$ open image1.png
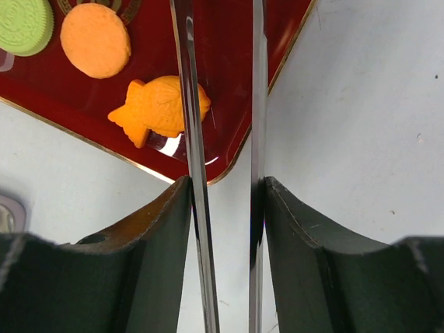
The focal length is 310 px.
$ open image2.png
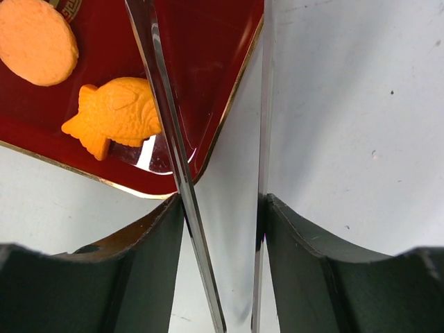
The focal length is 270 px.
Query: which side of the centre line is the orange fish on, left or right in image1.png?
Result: left
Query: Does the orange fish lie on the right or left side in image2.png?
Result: left
